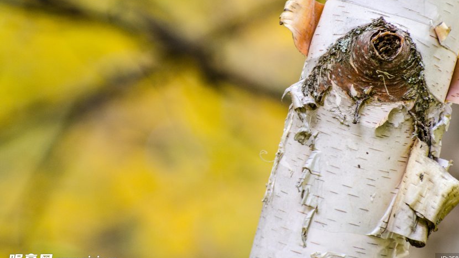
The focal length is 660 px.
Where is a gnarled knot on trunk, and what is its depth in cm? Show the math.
Location: (370, 67)
Edges: (309, 74), (422, 64)
Size in the image = √((422 - 309)² + (74 - 64)²) = 113 px
Actual size ≈ 6.2 cm
Distance = focal length × actual size / size in the image = 660 × 6.2 / 113 = 36.2 cm
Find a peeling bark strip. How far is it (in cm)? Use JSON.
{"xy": [301, 18], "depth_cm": 39.1}
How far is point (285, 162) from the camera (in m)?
0.376
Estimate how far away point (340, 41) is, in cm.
36.3
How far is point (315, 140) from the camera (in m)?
0.363
